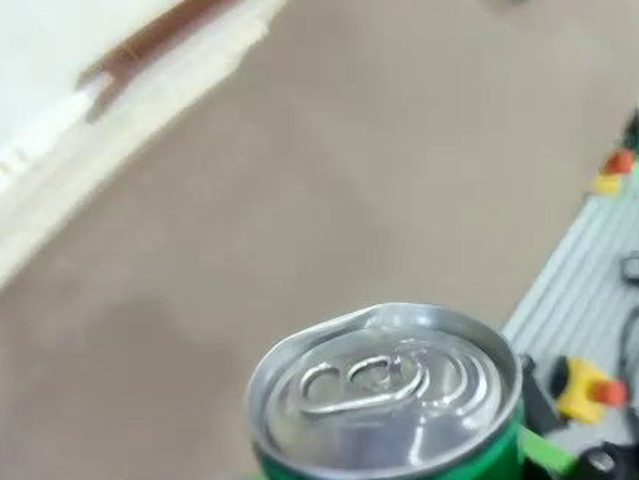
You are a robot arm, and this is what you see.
Prompt: distance from camera to the spot at <49, 313>? Tell me briefly.
Response: About 345 millimeters.

Prompt: Along the viewing direction, how far away is the spot at <545, 415>? Tell me briefly.
Response: I'd say 646 millimeters.

Prompt: The spot at <563, 321> or the spot at <295, 76>: which one is farther away from the camera? Tell me briefly.
Response: Looks like the spot at <563, 321>.

Prompt: How much distance separates the camera from the spot at <624, 474>? Tell me briefly.
Response: 91 millimeters or so.

Prompt: Tell me the distance between the spot at <295, 76> and the spot at <545, 415>. Tell me briefly.
Response: Roughly 533 millimeters.

